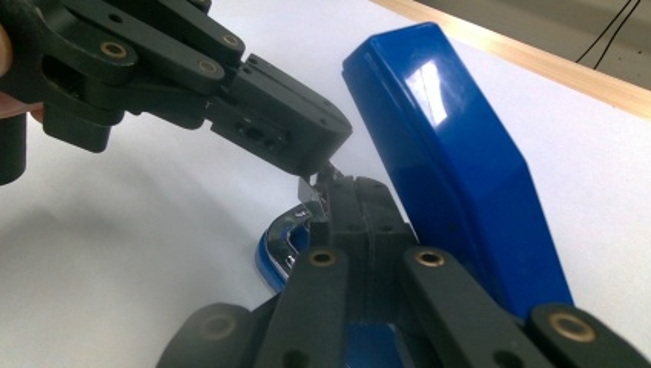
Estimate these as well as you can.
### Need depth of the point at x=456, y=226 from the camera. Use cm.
The point at x=456, y=226 has a depth from the camera of 6.4 centimetres.

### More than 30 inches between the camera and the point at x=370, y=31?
No.

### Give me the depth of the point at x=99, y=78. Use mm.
The distance from the camera to the point at x=99, y=78 is 76 millimetres.

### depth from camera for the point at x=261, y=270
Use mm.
The range from the camera to the point at x=261, y=270 is 138 millimetres.

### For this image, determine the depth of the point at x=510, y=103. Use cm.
Relative to the camera, the point at x=510, y=103 sits at a depth of 23.5 centimetres.

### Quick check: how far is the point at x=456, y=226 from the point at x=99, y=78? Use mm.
The distance separating the point at x=456, y=226 and the point at x=99, y=78 is roughly 84 millimetres.

